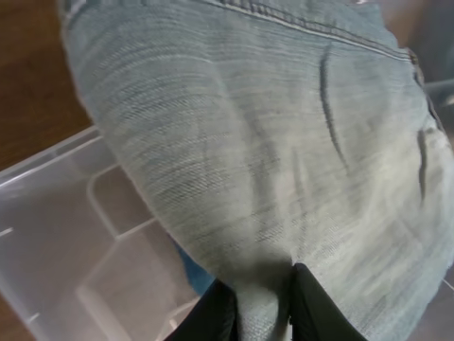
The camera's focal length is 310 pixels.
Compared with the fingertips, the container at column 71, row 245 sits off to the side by 209 millimeters left.
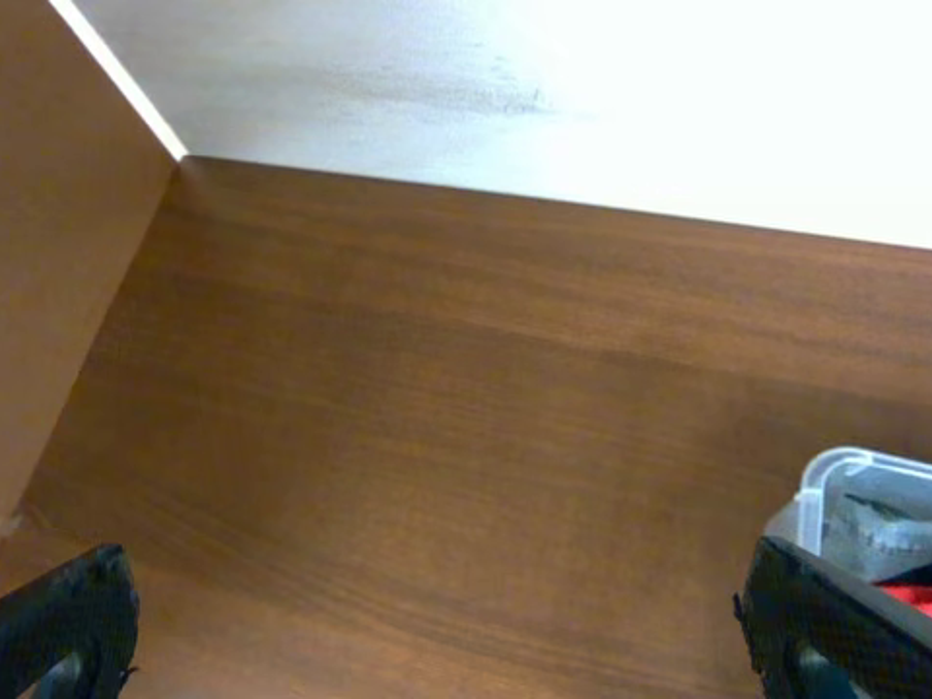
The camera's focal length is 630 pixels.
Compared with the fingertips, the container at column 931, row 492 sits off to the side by 289 millimeters right.
